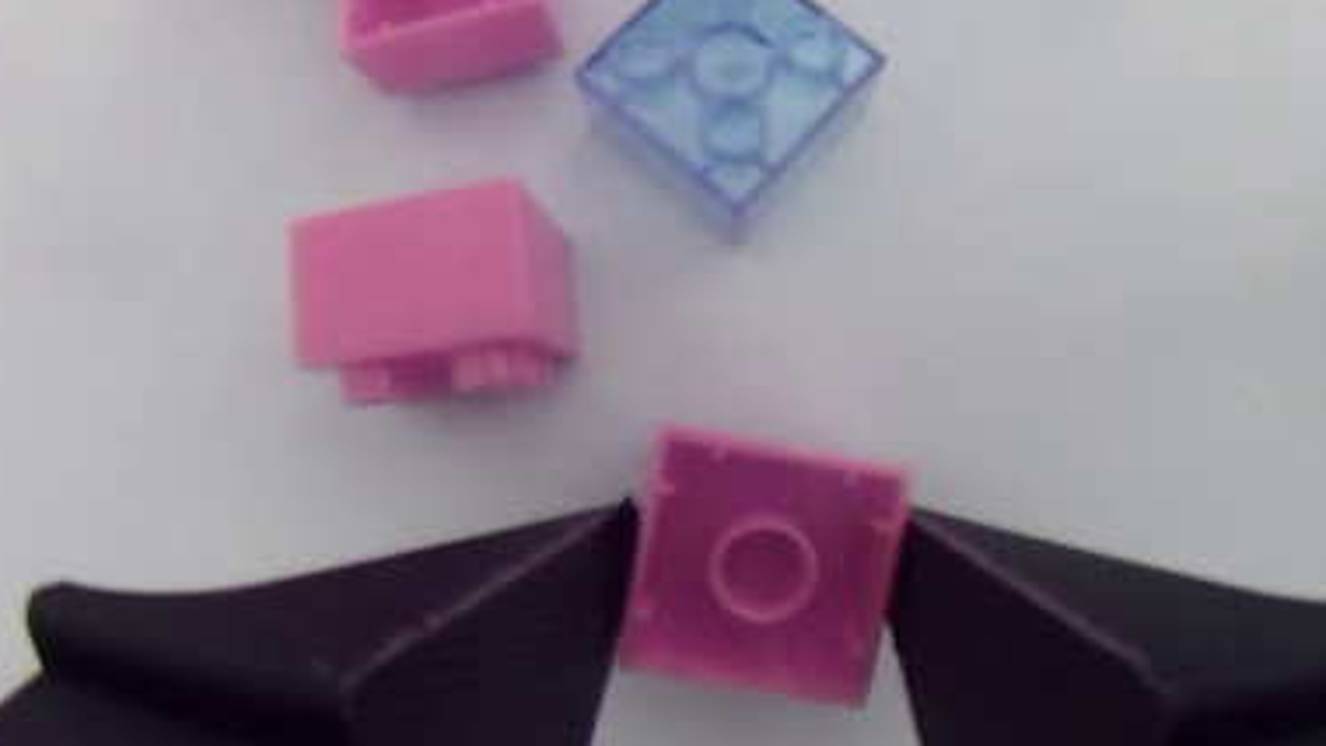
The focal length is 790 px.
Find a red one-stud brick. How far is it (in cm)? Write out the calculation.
Position in the image: (760, 555)
Edges: (641, 546), (889, 593)
Size in pixels = √((889 - 641)² + (593 - 546)²) = 252 px
Actual size ≈ 3.0 cm
Distance from the camera = focal length · actual size / size in pixels = 790 · 3.0 / 252 = 9.4 cm
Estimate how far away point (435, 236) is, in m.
0.09
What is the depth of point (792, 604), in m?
0.09
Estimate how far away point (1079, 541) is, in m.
0.12
